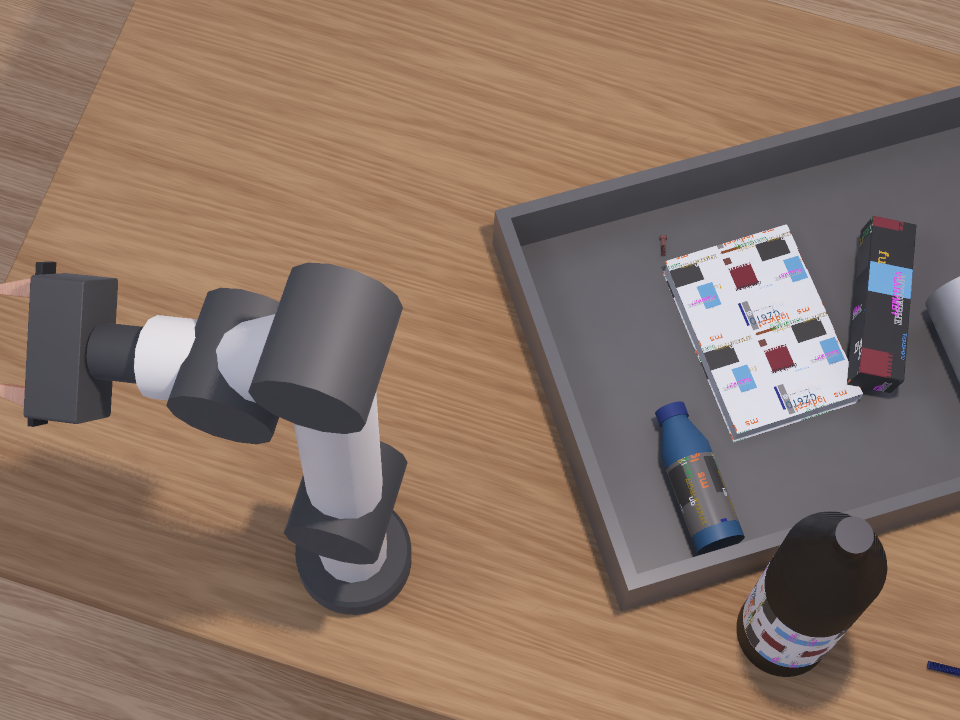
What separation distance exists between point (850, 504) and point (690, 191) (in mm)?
356

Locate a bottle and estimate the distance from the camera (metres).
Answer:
(697,482), 1.714 metres

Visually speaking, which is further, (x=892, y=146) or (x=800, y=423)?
(x=892, y=146)

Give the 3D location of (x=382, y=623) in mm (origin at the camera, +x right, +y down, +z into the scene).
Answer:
(-91, 246, 1706)

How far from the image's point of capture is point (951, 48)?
2767 mm

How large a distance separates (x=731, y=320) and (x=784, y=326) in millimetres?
52

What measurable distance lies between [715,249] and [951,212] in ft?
0.848

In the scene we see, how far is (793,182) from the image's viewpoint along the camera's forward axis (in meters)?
1.890

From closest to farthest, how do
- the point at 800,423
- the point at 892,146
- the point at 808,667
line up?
1. the point at 808,667
2. the point at 800,423
3. the point at 892,146

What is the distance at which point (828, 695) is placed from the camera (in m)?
1.691

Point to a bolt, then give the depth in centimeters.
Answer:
[943,668], 169.4 centimeters

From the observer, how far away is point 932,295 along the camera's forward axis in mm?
1774

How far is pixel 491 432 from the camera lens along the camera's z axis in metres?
1.780

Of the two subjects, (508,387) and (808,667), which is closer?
(808,667)

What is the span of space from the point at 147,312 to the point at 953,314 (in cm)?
78.9

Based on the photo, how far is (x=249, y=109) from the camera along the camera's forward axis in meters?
1.909

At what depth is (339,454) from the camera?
135.4cm

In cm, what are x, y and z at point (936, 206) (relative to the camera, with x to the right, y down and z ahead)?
(47.1, -15.8, 188.4)

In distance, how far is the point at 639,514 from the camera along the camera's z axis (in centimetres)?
175.0
